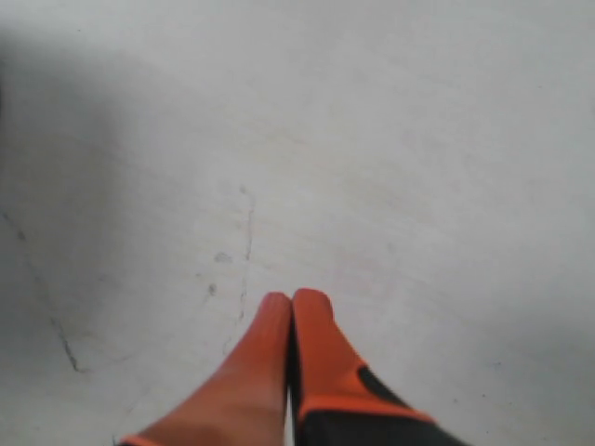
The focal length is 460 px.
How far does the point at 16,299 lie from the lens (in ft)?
0.704

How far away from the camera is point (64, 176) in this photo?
8.15 inches

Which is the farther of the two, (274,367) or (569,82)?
(569,82)

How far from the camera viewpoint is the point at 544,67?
0.180 meters

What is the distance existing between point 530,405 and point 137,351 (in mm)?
171

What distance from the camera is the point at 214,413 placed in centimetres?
6.6

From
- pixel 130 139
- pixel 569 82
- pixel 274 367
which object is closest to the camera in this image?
pixel 274 367

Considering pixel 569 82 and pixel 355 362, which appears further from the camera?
pixel 569 82

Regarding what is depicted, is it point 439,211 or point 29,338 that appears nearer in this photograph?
point 439,211

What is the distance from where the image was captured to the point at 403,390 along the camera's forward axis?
0.644 feet

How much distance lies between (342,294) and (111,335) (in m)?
0.107

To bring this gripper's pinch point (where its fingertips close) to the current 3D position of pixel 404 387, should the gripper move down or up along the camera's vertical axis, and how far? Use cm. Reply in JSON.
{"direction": "down", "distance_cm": 4.6}

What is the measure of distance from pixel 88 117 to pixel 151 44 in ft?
0.140

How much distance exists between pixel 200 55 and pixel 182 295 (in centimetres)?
10.5

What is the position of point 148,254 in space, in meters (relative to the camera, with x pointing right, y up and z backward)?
(-0.066, -0.022, -0.205)

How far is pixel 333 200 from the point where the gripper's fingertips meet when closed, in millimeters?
82

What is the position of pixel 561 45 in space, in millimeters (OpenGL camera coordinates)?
(102, 61, -179)

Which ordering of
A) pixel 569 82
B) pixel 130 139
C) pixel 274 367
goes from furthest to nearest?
pixel 130 139 → pixel 569 82 → pixel 274 367

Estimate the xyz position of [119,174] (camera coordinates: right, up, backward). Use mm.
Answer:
(-78, 13, -204)

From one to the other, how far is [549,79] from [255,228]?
13.2cm

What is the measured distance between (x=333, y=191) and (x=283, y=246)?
0.105 feet

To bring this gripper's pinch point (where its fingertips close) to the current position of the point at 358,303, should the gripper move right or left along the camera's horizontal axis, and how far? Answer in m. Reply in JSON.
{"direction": "right", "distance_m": 0.027}

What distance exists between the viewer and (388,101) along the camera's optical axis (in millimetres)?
188

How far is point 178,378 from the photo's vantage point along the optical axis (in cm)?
20.8

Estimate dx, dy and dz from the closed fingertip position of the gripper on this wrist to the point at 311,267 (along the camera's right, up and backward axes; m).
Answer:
(0.007, 0.005, -0.076)

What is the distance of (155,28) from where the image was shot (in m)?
0.196

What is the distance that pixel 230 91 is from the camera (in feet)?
0.639
